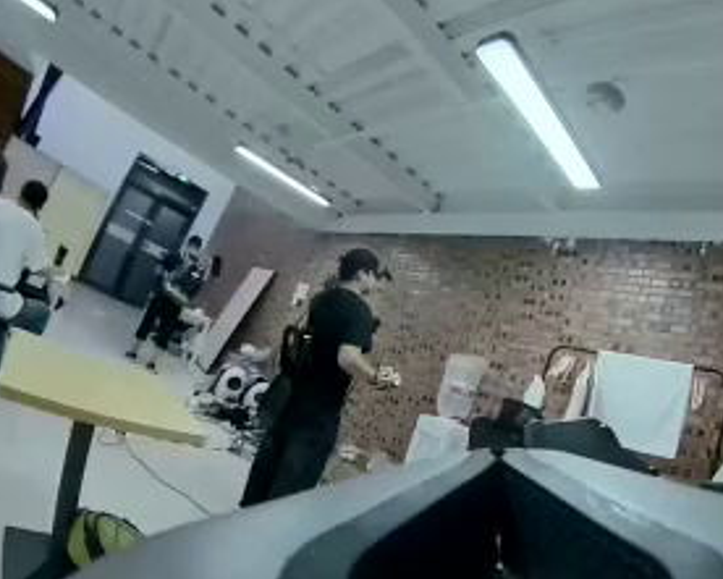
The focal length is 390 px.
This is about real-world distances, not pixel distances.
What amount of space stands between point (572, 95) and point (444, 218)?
2128mm

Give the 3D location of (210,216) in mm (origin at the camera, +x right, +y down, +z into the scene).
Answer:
(-3733, -1725, 9892)

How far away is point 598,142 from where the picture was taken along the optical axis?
2.209 meters

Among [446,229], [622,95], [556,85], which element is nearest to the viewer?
[622,95]

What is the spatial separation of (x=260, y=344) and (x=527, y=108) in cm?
512.5

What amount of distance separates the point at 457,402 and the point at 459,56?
2.346 m

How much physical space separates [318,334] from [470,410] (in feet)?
4.712

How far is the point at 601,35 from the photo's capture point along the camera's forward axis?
147.5cm

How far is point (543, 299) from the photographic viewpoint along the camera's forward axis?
2.764 m

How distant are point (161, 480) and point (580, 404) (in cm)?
248.0

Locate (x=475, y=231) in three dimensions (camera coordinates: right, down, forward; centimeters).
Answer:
(104.4, -53.7, 356.1)

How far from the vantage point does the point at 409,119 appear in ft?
8.933

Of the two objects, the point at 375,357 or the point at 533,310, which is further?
the point at 375,357

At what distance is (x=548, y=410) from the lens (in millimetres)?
2116

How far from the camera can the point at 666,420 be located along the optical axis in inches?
59.58

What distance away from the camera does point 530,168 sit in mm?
2655

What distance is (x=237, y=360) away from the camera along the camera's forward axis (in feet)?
18.220

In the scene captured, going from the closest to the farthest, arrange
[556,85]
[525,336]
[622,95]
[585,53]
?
[622,95]
[585,53]
[556,85]
[525,336]

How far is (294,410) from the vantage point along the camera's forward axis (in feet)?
6.831

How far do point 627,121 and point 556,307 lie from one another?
55.86 inches

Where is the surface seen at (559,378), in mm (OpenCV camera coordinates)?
(1085, 532, 2028)

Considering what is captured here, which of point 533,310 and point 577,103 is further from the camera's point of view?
point 533,310
